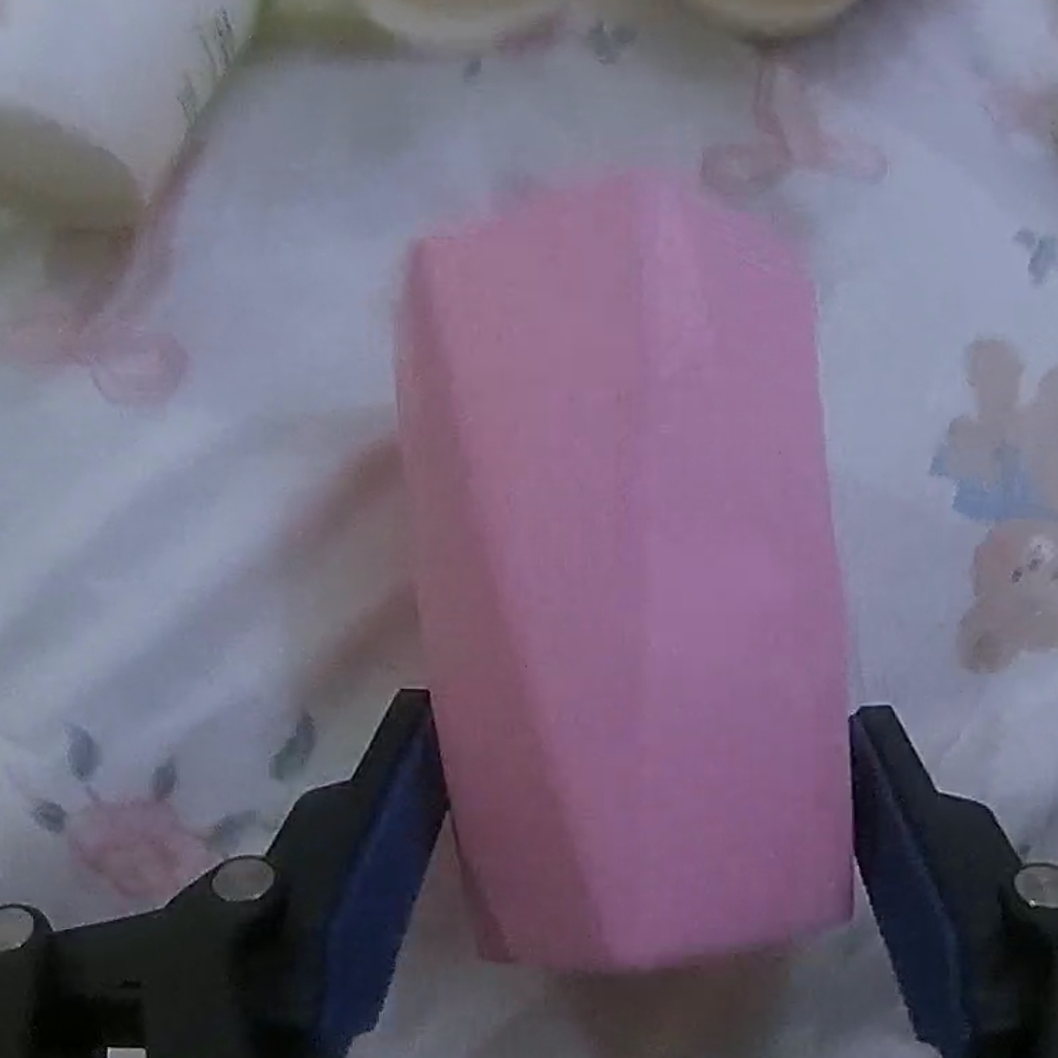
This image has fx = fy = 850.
1. Is the pink cup at (625, 570) small enough across to fit a 3 cm opening? (yes/no)
no
